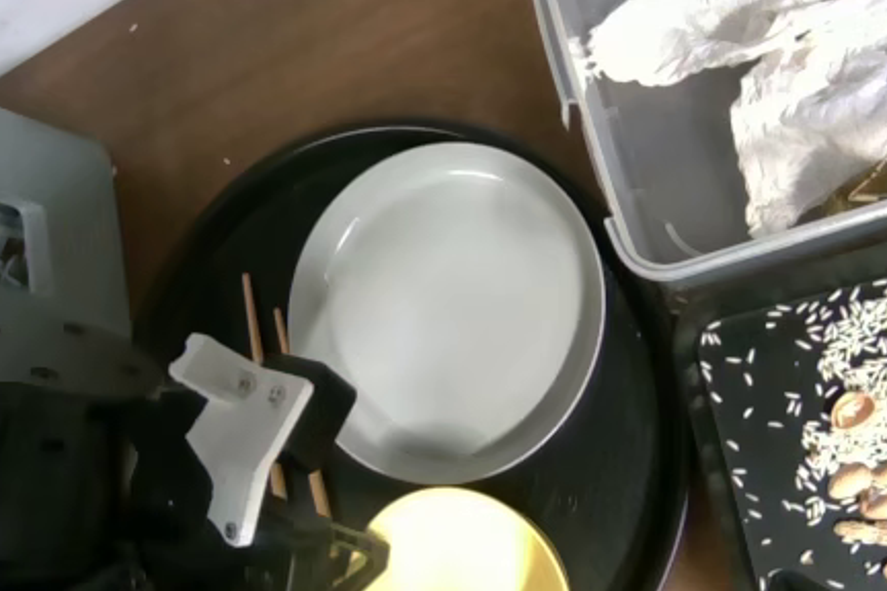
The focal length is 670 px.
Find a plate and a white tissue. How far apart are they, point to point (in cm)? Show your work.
Plate: pixel (446, 298), depth ≈ 38.6 cm
White tissue: pixel (861, 52), depth ≈ 29.2 cm
Difference across the image ≈ 21.0 cm
Depth difference = 38.6 − 29.2 = 9.4 cm
Total distance = √(difference across the image² + depth difference²) = √(21.0² + 9.4²) = 23.0 cm
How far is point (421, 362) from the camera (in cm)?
38.9
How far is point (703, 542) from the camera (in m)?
0.328
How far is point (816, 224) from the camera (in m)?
0.228
